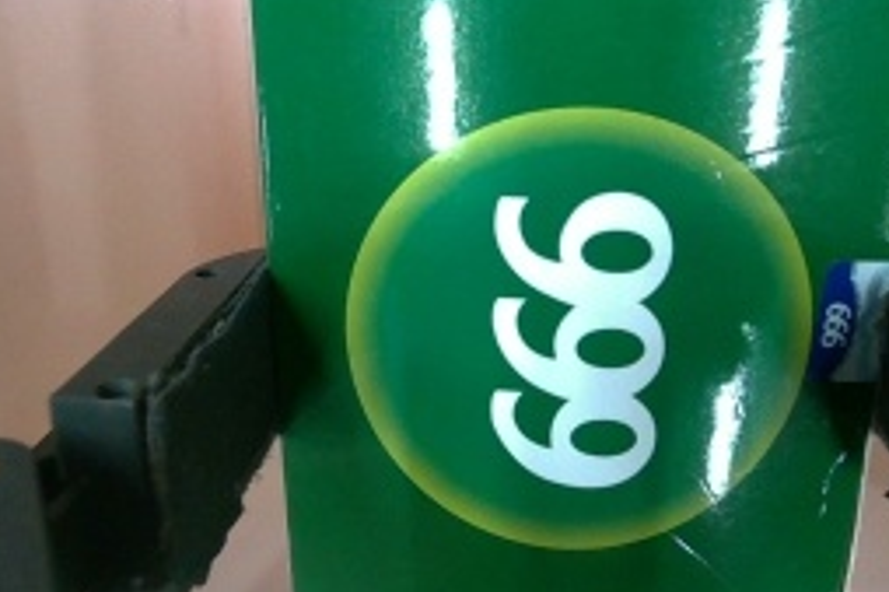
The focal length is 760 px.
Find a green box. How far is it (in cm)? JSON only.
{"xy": [593, 138], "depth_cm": 8.1}
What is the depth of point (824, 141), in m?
0.080
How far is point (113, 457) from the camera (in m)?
0.065
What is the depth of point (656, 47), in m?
0.078
